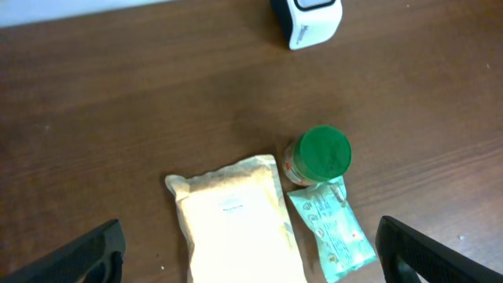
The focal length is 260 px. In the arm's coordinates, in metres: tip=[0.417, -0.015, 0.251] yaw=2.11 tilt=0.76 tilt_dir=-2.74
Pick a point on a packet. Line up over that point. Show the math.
Packet: at (233, 215)
Going straight down, the gripper lands at: (225, 223)
Offset right in the picture ≈ 0.009 m
Offset up in the picture ≈ 0.010 m
Picture right, in the arm's axes = (cos(yaw), sin(yaw)) = (cos(2.11), sin(2.11)) = (-0.513, 0.858)
Picture up, in the arm's axes = (-sin(yaw), cos(yaw)) = (-0.858, -0.513)
Move = offset right × picture right + offset up × picture up = 0.009 × (-0.513, 0.858) + 0.010 × (-0.858, -0.513) = (-0.013, 0.003) m
New position = tip + move = (0.417, -0.015) + (-0.013, 0.003) = (0.404, -0.012) m
Distance to move = √((-0.013)² + 0.003²) = 0.013 m
Lined up to begin with (within 0.02 m)? 0.013 < 0.02, so yes
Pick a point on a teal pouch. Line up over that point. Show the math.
Teal pouch: at (346, 252)
Going straight down, the gripper lands at: (225, 223)
Offset right in the picture ≈ 0.154 m
Offset up in the picture ≈ -0.035 m
Picture right, in the arm's axes = (cos(yaw), sin(yaw)) = (cos(2.11), sin(2.11)) = (-0.513, 0.858)
Picture up, in the arm's axes = (-sin(yaw), cos(yaw)) = (-0.858, -0.513)
Move = offset right × picture right + offset up × picture up = 0.154 × (-0.513, 0.858) + (-0.035) × (-0.858, -0.513) = (-0.049, 0.150) m
New position = tip + move = (0.417, -0.015) + (-0.049, 0.150) = (0.368, 0.135) m
Distance to move = √((-0.049)² + 0.150²) = 0.158 m
Lined up to begin with (within 0.02 m)? 0.158 ≥ 0.02, so no
